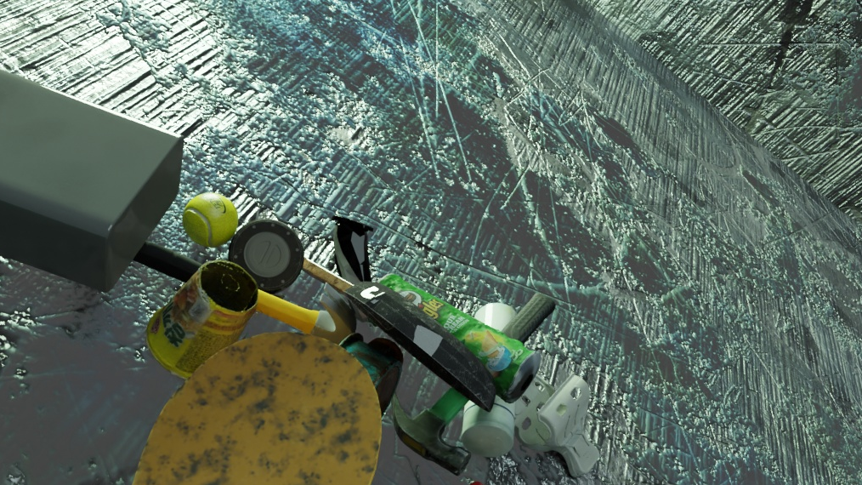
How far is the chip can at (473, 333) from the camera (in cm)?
95.9
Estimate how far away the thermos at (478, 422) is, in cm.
104.9
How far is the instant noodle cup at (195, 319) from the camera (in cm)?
82.5
